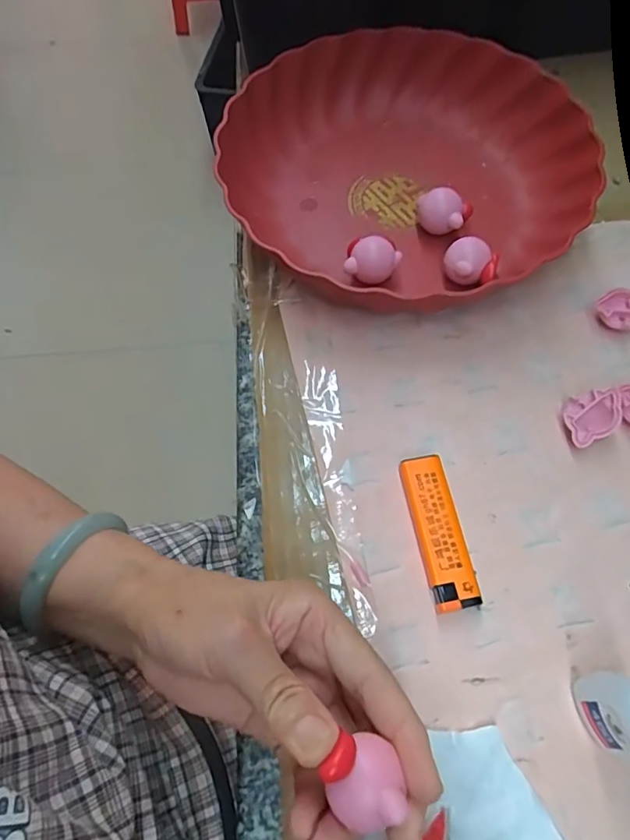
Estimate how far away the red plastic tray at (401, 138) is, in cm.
36.1
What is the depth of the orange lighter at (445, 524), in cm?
27.4
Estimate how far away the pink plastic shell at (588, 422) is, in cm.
29.9
